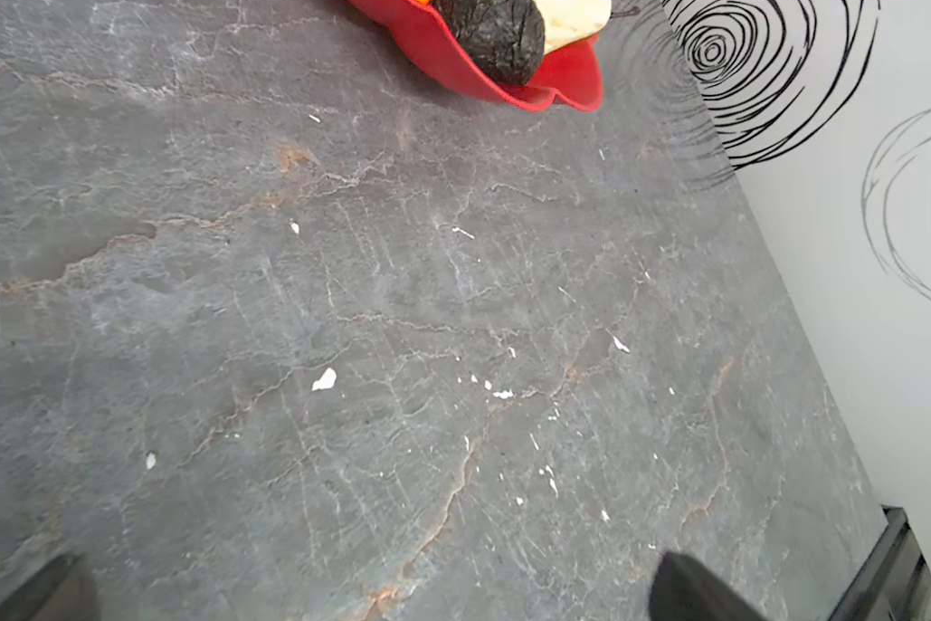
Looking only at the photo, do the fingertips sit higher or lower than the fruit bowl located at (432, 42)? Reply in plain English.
In the photo, the fingertips appear lower than the fruit bowl located at (432, 42).
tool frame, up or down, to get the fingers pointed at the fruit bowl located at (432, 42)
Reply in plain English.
To aim directly at the fruit bowl located at (432, 42), the end effector must shift, in its own frame, up.
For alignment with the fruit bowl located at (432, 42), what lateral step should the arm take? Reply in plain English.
The side offset from the fingertips to the fruit bowl located at (432, 42) works out to 2.9 centimetres right.
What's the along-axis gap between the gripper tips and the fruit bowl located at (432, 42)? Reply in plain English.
Along where the gripper points, the separation between its tips and the fruit bowl located at (432, 42) is 21.6 centimetres.
